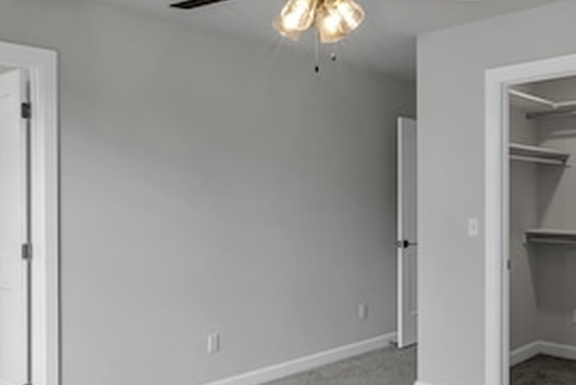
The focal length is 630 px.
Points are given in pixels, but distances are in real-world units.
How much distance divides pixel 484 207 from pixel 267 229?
1.57 metres

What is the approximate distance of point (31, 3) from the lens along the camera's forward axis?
3.46 metres

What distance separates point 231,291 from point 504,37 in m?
2.43

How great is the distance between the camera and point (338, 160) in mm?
5188

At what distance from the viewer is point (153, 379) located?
394cm

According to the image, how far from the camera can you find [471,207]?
397 cm

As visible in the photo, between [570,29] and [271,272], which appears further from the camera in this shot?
[271,272]

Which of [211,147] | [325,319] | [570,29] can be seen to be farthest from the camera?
[325,319]

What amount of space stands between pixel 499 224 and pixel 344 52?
186cm

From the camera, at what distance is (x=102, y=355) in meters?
3.71

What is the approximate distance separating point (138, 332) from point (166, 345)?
0.22m

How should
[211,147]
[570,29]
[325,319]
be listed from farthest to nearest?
[325,319] > [211,147] > [570,29]

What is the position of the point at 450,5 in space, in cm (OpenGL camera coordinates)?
(94, 107, -362)

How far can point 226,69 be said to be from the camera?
4376mm

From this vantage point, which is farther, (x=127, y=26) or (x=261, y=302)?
(x=261, y=302)

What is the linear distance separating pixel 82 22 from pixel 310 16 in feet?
6.55

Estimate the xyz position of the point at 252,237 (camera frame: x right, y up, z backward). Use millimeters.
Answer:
(-248, -326, -4538)

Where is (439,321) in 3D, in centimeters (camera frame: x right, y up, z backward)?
(101, -86, -414)

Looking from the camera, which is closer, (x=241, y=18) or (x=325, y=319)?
(x=241, y=18)

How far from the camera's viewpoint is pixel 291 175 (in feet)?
15.8

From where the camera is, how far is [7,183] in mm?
3721

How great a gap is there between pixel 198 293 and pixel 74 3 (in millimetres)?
1933

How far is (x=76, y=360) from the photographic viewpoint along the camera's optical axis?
3602mm
